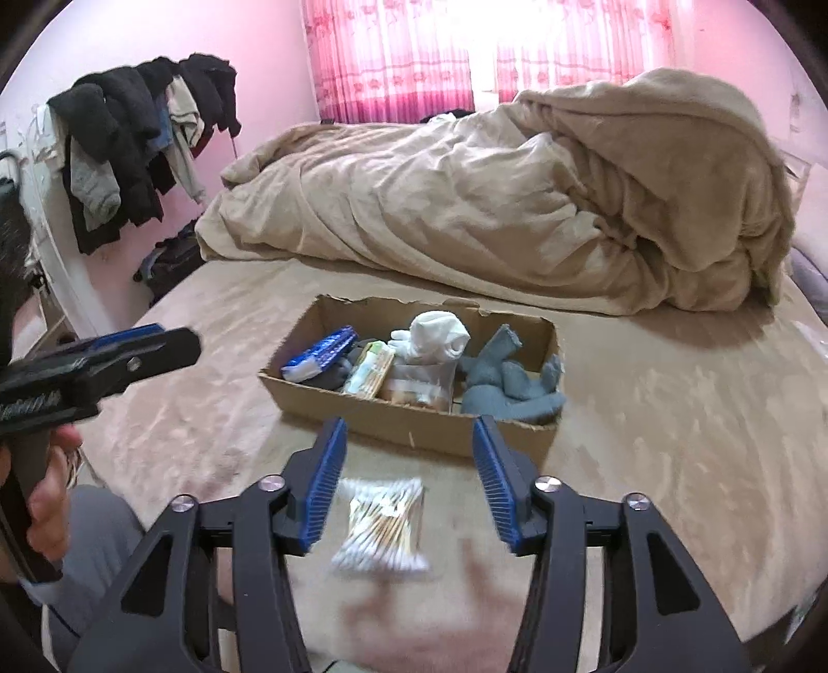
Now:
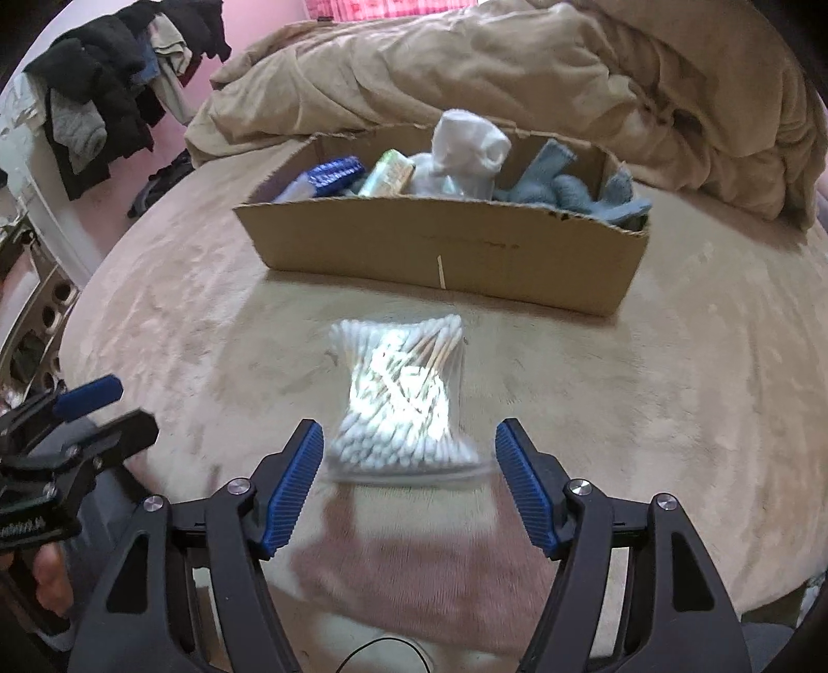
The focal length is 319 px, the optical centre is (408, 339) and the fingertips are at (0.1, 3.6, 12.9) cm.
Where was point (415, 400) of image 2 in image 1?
[389, 532]
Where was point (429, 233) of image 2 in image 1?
[402, 421]
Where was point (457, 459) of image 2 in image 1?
[414, 567]
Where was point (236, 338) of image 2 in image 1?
[261, 469]
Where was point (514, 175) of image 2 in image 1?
[477, 344]
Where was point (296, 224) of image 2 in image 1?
[304, 398]
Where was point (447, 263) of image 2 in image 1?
[415, 436]
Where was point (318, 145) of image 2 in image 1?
[320, 307]
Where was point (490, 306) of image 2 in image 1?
[446, 462]
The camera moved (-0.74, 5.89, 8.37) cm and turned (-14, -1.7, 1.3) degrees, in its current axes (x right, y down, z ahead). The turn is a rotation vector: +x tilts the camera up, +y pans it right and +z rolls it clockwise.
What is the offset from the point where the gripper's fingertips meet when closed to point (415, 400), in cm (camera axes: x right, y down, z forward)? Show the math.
In image 1: (389, 532)
Lens distortion: too large to triangulate
Estimated depth ≈ 13.5 cm
Right of the camera = (x - centre x) · depth / focal length = (415 - 408) · 13.5 / 319 = 0.3 cm
Down from the camera = (y - centre y) · depth / focal length = (400 - 339) · 13.5 / 319 = 2.6 cm
From the fingertips = (right, down, depth) - fingertips = (0.3, 2.6, 13.5) - (0.1, 3.6, 12.9) = (0.2, -1.0, 0.6) cm
Between the fingers? maybe
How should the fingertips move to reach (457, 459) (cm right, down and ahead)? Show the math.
In image 1: (414, 567)
Lens distortion: large, but it mostly cancels out here
Without the rotation = (414, 567) rotated by (14, 1.7, -1.3) degrees = (426, 465)
Disparity in x = 426 - 457 = -31 px
Pixels from centre = 426 - 408 = 18 px
Depth = (focal length · move right - pixels from centre · move ahead) / disparity = (319 · (-0.74) - 18 · 8.37) / (-31) = (-236.06 - 150.66) / (-31) = -386.72 / (-31) = 12.5 cm
Right of the camera ≈ 2.0 cm
Down from the camera ≈ 5.0 cm
From the fingertips = (right, down, depth) - fingertips = (2.0, 5.0, 12.5) - (0.1, 3.6, 12.9) = (1.9, 1.4, -0.4) cm
Between the fingers? maybe
